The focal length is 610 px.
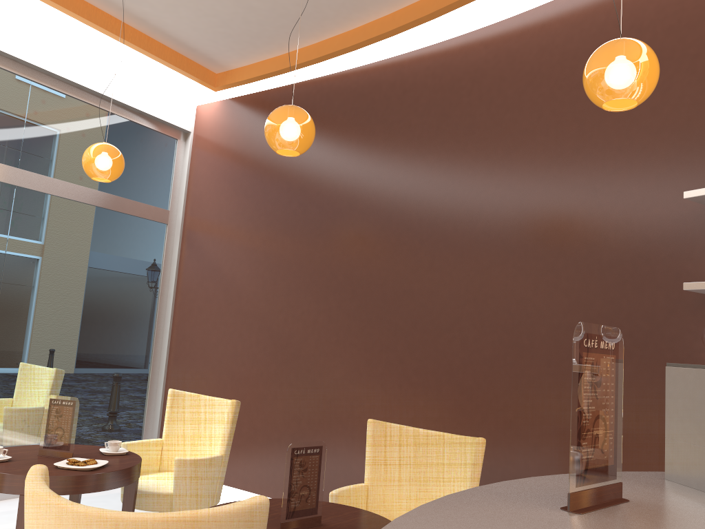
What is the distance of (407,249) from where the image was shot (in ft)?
15.3

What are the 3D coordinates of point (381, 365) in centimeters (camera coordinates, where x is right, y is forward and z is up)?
(22, 465, -77)

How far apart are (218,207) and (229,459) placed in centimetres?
238

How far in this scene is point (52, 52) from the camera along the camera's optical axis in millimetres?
5139

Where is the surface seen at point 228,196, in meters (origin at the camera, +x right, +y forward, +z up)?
(-1.22, 5.98, 0.66)

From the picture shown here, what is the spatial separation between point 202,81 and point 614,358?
210 inches

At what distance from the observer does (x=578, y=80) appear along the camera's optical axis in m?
3.85

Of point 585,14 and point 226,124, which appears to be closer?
point 585,14

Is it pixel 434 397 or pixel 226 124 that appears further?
pixel 226 124

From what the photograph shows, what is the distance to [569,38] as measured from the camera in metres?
3.94

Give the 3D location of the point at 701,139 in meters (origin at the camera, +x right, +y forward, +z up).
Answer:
(1.82, 3.18, 0.65)

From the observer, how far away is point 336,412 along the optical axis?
15.9 feet

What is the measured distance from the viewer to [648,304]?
330 centimetres

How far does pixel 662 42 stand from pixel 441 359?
7.83ft

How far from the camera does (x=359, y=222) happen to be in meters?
5.01

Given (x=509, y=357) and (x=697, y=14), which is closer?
(x=697, y=14)

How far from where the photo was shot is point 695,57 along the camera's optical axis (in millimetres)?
3264

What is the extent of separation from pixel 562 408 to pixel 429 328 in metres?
1.13

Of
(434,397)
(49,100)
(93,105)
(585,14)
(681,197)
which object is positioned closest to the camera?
(681,197)

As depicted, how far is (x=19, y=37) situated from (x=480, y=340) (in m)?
4.31

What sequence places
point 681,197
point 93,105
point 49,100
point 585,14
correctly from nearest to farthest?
1. point 681,197
2. point 585,14
3. point 49,100
4. point 93,105

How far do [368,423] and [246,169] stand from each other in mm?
3249

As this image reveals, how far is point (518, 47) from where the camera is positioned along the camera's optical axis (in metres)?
4.24
